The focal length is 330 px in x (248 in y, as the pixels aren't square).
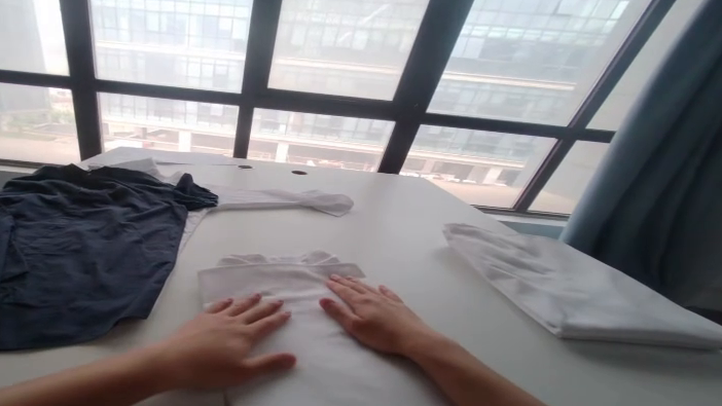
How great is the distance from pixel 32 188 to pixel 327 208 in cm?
68.4

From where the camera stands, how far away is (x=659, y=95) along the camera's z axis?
6.779 feet

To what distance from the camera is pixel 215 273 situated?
428mm

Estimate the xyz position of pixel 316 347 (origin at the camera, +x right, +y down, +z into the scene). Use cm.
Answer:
(-4.9, 20.7, 36.2)

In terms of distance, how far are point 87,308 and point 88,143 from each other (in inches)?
65.64

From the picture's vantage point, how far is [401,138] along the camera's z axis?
6.010 ft

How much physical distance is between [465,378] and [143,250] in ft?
1.492

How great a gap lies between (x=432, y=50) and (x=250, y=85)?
848 mm

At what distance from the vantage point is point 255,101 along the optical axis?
1.506m

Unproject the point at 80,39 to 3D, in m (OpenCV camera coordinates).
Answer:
(-1.217, -0.986, 1.154)

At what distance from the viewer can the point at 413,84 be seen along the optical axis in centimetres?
172.2

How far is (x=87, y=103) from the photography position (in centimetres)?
130.0

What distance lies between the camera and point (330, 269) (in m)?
0.529

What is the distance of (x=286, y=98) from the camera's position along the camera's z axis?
158.1 cm

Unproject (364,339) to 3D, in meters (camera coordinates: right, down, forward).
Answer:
(0.001, 0.202, 0.390)

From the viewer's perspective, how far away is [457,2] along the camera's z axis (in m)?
1.585
